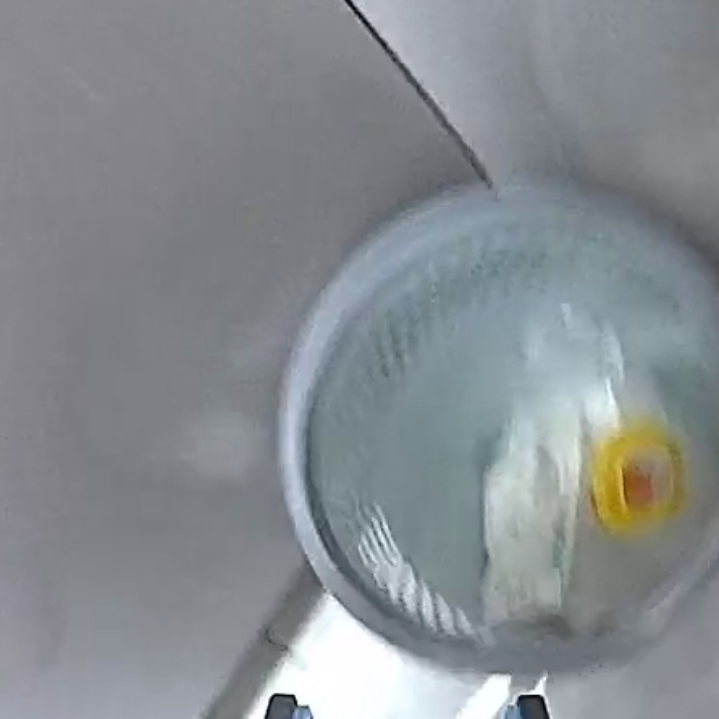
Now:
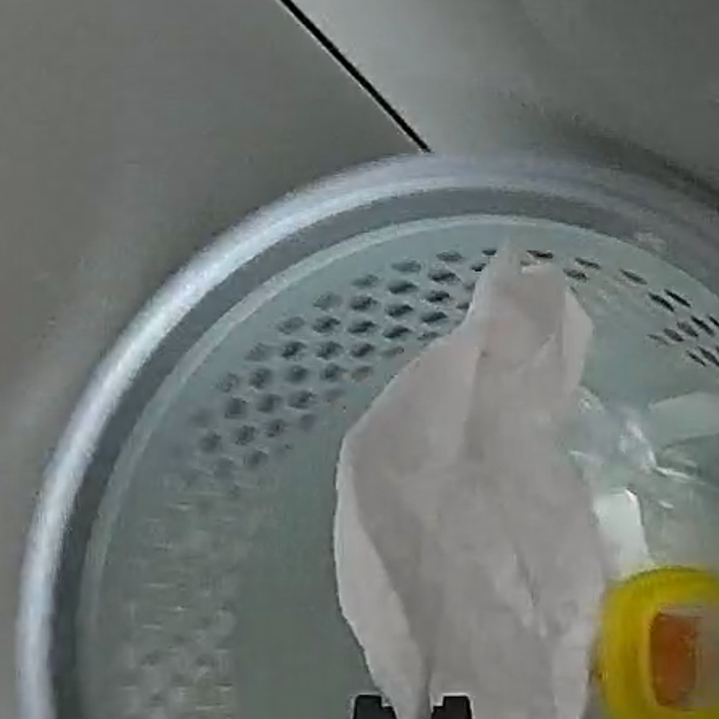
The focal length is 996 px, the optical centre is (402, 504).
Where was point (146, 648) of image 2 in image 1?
[336, 480]
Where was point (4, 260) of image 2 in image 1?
[278, 251]
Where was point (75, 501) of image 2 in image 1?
[304, 390]
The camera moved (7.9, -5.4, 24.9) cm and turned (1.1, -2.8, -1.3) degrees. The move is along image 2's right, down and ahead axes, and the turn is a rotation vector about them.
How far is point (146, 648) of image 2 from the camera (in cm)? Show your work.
Match in image 1: (336, 480)
Lens distortion: too large to triangulate
Depth ≈ 33.8 cm
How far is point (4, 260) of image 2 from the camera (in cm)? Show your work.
Match in image 1: (278, 251)
Lens distortion: too large to triangulate
Depth ≈ 27.0 cm
